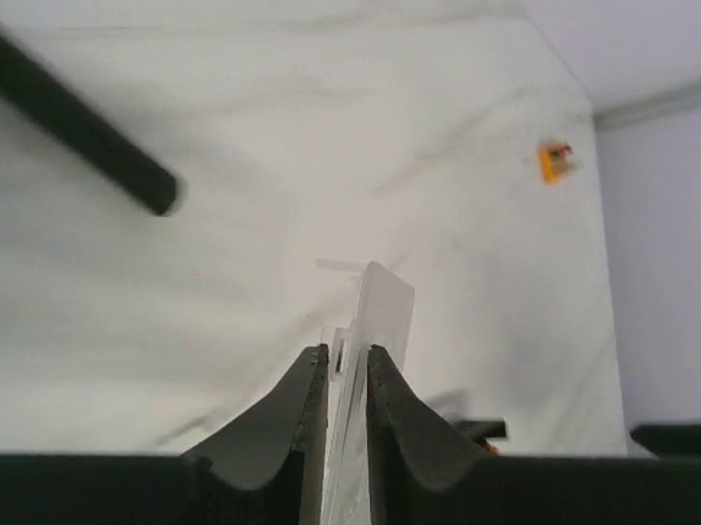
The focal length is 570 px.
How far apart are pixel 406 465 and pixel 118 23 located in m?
0.226

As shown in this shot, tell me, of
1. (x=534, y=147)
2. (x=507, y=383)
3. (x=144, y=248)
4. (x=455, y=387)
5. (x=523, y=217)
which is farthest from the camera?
(x=534, y=147)

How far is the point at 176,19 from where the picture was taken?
0.255 meters

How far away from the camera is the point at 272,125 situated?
0.296 meters

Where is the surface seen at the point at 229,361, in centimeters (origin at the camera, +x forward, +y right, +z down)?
(25.1, -5.4, 4.5)

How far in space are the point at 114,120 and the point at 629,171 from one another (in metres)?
0.816

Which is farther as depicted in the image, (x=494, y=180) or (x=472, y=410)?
(x=494, y=180)

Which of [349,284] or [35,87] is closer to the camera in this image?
[35,87]

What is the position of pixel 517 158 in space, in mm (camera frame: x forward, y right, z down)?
(579, 170, -105)

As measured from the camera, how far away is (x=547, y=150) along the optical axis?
64.0 centimetres

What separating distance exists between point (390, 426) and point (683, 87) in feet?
3.038

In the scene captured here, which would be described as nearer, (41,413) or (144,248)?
(41,413)

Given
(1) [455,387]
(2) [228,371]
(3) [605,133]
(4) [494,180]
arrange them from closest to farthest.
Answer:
(2) [228,371]
(1) [455,387]
(4) [494,180]
(3) [605,133]

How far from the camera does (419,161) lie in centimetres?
41.5

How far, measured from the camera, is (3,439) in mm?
175

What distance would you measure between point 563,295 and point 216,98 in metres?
0.496

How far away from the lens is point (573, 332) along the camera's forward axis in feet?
2.135

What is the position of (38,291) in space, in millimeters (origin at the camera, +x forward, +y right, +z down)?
(191, -107, 10)

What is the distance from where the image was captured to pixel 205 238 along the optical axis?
9.85 inches

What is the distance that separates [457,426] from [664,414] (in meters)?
0.541

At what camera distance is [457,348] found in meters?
0.423

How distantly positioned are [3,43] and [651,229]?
0.845 m

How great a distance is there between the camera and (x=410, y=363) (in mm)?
369
